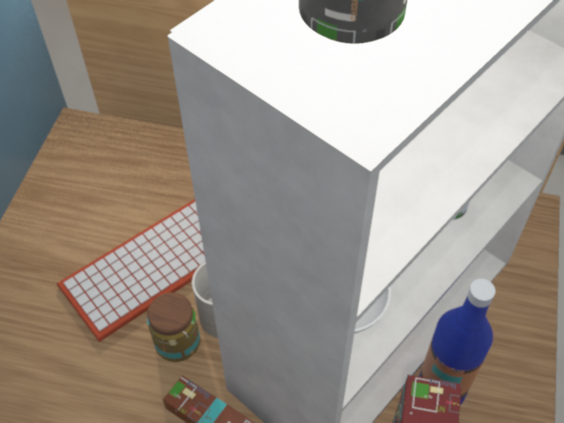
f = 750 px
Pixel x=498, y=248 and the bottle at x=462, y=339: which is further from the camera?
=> pixel x=498, y=248
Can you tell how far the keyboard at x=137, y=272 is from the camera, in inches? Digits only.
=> 49.2
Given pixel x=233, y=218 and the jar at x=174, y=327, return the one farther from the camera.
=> jar at x=174, y=327
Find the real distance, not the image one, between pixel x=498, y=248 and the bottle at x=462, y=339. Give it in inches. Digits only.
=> 13.2
